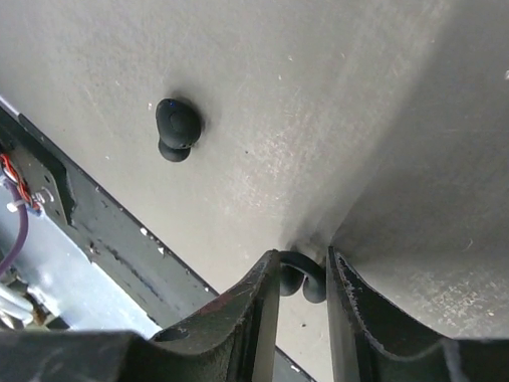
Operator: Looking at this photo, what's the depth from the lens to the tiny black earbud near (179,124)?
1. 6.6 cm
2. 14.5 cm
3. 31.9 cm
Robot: 2
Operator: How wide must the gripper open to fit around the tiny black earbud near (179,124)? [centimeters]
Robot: 1.6 cm
